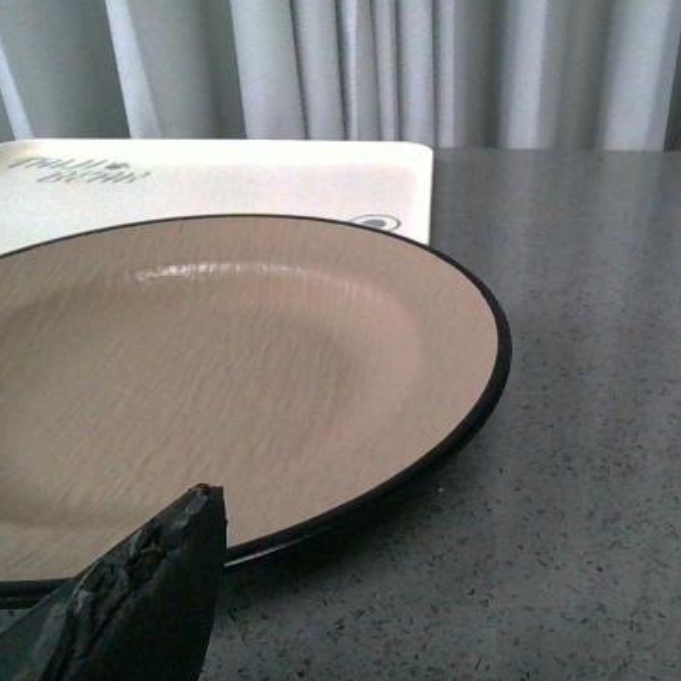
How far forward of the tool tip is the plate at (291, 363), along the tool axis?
14.6 centimetres
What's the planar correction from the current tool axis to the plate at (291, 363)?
left: 6.1 centimetres, then down: 6.3 centimetres
